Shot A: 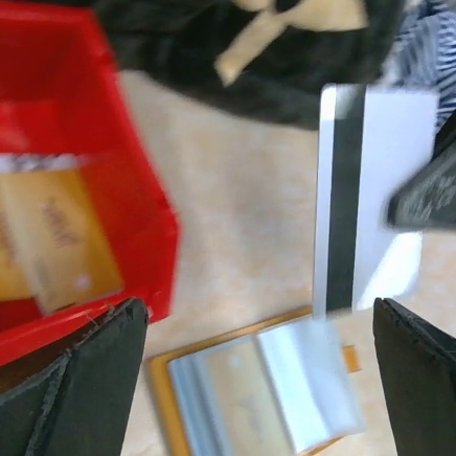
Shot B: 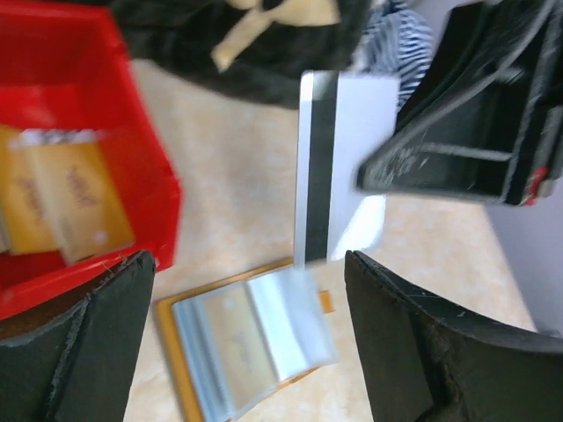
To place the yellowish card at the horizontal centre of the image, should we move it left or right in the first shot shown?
right
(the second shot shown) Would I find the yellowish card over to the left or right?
left
